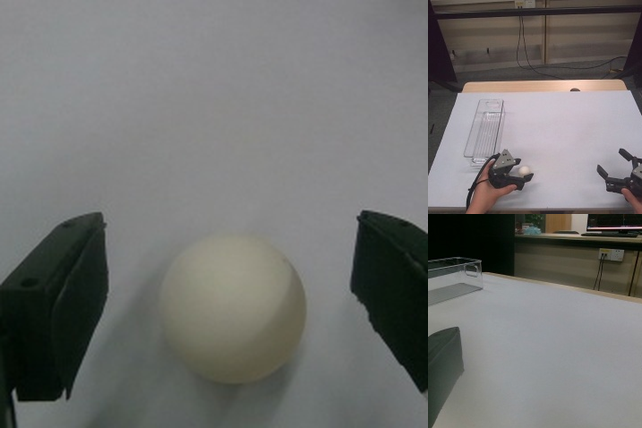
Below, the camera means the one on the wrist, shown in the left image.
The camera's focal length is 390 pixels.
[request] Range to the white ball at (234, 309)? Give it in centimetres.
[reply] 9.4 centimetres
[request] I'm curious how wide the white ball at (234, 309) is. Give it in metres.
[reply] 0.039 metres
